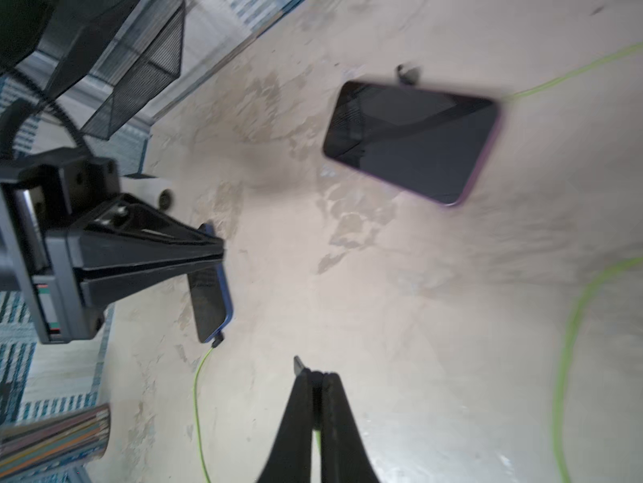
- Which of the purple-edged phone seen at (410,146) or the blue-edged phone seen at (209,301) is the shorter distance from the camera? Use a full sentence.
- Of the purple-edged phone seen at (410,146) and the blue-edged phone seen at (209,301), the shallower in depth is the purple-edged phone.
- Say whether the black plug seen at (217,339) sits closer to the lens than the point at (501,267) does.
- no
- How long would a straight line from the blue-edged phone seen at (209,301) to the black plug seen at (217,339) be? A rough figure will do. Use a full sentence.
- distance from the blue-edged phone seen at (209,301) to the black plug seen at (217,339) is roughly 51 millimeters
- What's the z-distance of the point at (151,140) from the camera? A rough figure will do. Use a full sentence.
- The point at (151,140) lies at roughly 655 millimeters from the camera.
- What is the distance between the camera and the point at (545,172)? A rough figure will do. Use a full sentence.
- The point at (545,172) has a depth from the camera of 172 millimeters.
